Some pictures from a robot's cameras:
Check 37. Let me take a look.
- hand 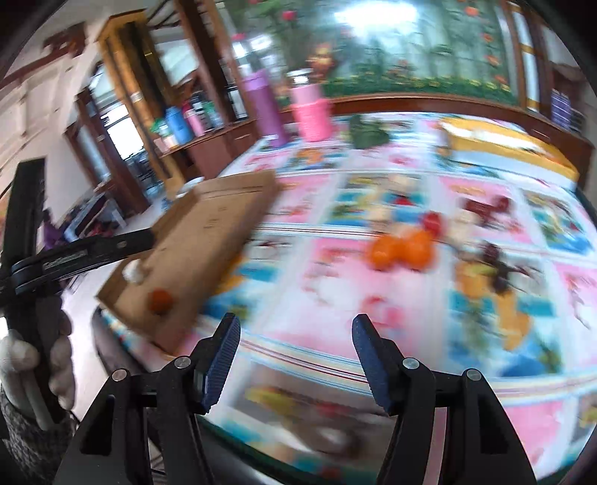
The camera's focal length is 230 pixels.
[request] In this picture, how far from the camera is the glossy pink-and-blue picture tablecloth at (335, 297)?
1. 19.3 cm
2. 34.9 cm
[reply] 1. 19.3 cm
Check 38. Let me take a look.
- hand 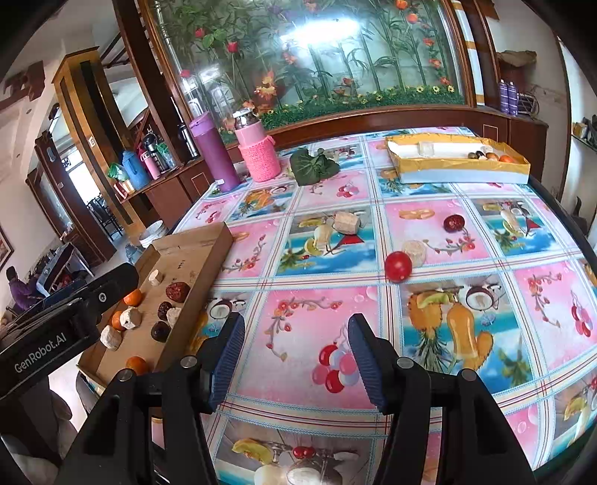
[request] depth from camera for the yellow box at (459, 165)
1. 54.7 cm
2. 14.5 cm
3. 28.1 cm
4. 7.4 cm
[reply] 3. 28.1 cm
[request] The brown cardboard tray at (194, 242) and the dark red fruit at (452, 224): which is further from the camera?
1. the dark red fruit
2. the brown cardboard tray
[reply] 2. the brown cardboard tray
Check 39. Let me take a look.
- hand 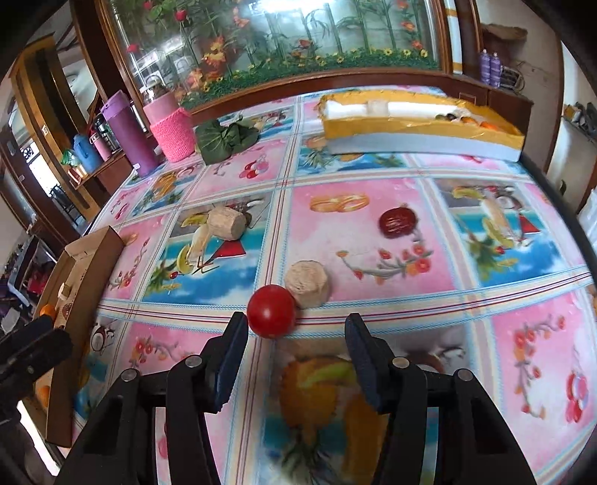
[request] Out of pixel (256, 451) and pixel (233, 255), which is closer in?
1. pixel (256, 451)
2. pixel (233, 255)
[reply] 1. pixel (256, 451)
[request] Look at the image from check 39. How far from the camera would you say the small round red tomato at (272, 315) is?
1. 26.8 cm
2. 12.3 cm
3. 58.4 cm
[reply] 2. 12.3 cm
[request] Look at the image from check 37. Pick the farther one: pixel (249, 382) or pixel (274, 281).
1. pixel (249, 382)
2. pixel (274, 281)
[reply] 2. pixel (274, 281)
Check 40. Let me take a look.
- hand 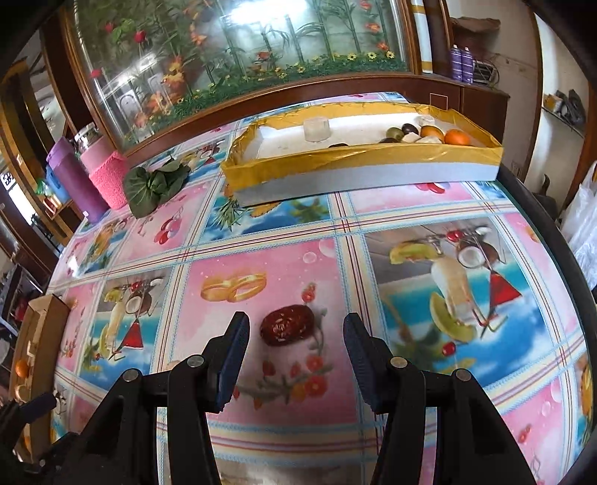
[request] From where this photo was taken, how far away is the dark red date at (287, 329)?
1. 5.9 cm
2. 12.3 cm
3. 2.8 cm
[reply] 2. 12.3 cm
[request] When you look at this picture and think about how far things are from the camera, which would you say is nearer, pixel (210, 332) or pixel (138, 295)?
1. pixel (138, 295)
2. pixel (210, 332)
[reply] 2. pixel (210, 332)
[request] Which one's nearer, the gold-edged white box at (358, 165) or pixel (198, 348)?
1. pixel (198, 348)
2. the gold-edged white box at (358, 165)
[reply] 1. pixel (198, 348)
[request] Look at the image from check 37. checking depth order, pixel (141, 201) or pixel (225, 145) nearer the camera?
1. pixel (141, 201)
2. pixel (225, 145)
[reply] 2. pixel (225, 145)
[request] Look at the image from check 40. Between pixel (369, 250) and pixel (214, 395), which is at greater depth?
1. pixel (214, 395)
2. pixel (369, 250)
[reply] 2. pixel (369, 250)
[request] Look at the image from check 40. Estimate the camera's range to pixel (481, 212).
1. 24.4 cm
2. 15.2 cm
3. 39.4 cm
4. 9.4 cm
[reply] 2. 15.2 cm
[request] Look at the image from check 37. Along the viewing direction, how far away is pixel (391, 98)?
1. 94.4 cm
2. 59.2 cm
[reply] 1. 94.4 cm
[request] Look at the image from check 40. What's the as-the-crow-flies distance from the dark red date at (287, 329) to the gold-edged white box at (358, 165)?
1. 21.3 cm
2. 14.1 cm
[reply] 2. 14.1 cm
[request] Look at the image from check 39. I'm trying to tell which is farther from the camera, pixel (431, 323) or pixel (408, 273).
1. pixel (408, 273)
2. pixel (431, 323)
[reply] 1. pixel (408, 273)
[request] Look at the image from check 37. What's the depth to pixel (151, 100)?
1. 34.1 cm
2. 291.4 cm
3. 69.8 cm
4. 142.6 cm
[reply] 4. 142.6 cm
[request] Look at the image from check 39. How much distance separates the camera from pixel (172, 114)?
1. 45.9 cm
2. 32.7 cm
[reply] 2. 32.7 cm
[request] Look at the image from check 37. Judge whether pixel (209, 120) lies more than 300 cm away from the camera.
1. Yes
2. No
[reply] 2. No
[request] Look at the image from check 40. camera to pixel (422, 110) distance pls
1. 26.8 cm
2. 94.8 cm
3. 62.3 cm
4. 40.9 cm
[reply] 1. 26.8 cm
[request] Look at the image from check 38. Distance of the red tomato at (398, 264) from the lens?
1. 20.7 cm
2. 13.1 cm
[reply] 1. 20.7 cm
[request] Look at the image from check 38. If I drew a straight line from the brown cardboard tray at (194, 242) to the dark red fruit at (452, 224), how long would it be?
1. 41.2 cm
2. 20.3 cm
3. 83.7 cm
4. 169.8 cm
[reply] 1. 41.2 cm
